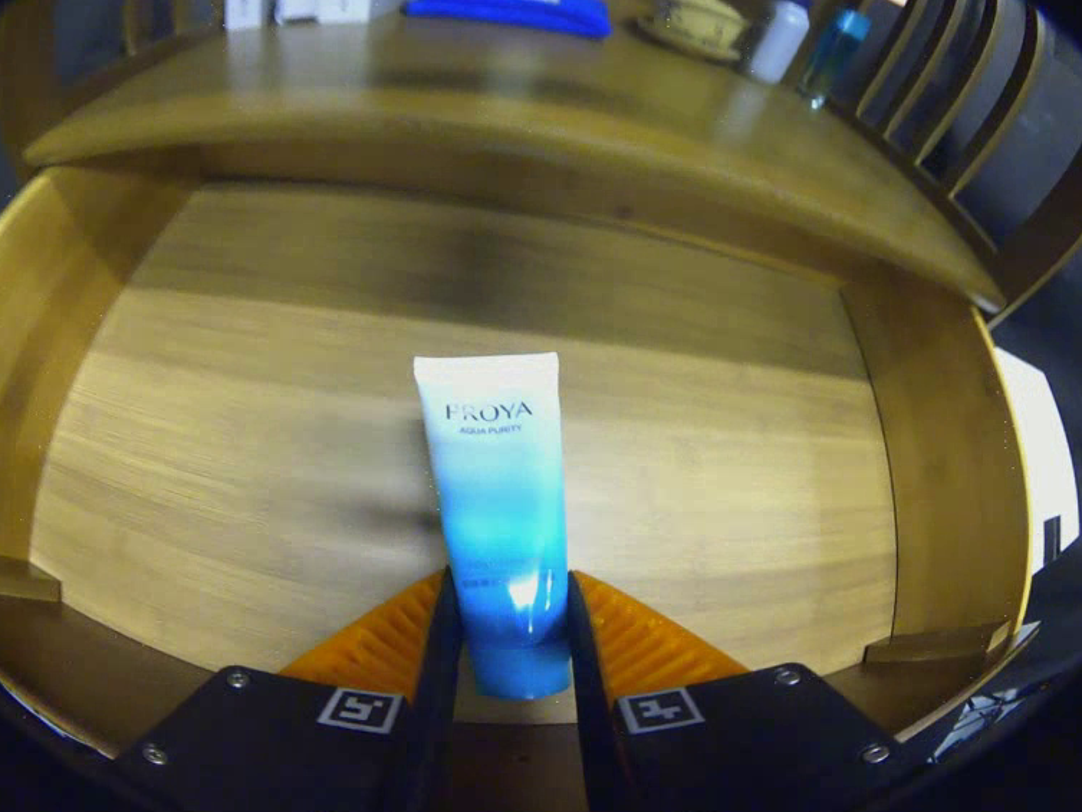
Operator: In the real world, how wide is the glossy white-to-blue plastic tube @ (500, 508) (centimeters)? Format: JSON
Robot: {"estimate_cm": 3.2}
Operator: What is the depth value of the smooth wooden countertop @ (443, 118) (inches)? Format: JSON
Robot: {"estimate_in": 5.0}
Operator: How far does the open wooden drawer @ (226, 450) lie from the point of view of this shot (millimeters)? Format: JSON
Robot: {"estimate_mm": 174}
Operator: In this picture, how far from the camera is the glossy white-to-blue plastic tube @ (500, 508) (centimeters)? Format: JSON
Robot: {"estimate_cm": 11.7}
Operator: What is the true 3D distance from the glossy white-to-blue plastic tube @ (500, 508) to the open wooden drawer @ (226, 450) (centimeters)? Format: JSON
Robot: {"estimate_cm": 13.3}
